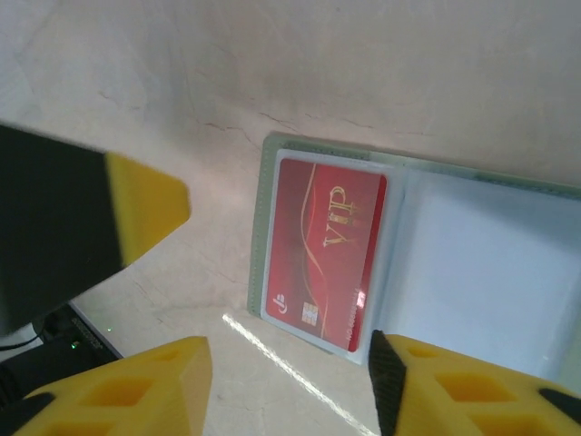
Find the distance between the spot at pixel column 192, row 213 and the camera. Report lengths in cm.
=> 23.2 centimetres
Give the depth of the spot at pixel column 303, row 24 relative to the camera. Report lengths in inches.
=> 6.5 inches
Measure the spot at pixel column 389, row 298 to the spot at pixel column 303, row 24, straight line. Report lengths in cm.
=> 13.2 centimetres
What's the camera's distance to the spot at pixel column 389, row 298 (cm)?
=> 15.9 centimetres
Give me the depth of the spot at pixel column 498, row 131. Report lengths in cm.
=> 13.1 centimetres
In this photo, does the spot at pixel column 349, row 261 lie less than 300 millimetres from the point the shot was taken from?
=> yes
